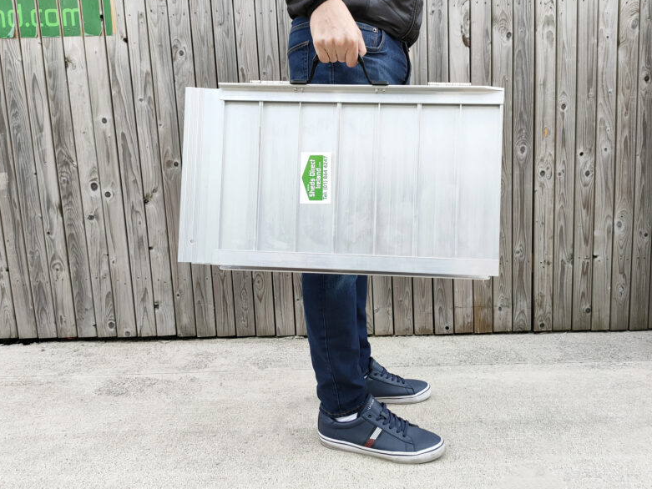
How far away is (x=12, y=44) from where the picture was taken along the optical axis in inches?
88.1

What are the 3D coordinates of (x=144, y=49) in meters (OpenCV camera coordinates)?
(-0.85, -0.91, 2.23)

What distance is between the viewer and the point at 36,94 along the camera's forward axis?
2.27 meters

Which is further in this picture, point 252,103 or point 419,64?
point 419,64

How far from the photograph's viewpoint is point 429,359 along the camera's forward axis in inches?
83.9

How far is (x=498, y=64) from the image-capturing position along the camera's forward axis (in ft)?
7.38

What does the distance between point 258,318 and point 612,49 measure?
2134 millimetres

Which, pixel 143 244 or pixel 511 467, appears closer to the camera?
pixel 511 467

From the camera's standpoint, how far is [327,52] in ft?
3.84

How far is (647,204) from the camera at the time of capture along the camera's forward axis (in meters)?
2.34

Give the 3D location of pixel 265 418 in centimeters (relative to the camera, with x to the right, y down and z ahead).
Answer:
(-21, 60, 163)

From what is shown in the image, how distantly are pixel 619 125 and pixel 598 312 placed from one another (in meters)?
0.92

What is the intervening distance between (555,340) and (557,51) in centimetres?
138

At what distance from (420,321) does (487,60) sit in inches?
51.2

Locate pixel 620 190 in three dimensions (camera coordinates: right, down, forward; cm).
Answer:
(143, -26, 232)

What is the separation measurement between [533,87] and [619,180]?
62cm

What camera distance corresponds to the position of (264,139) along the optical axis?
1.21m

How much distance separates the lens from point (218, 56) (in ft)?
7.31

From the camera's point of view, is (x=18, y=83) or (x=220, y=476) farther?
(x=18, y=83)

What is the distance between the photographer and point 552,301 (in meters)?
2.41

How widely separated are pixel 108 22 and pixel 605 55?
2.33m
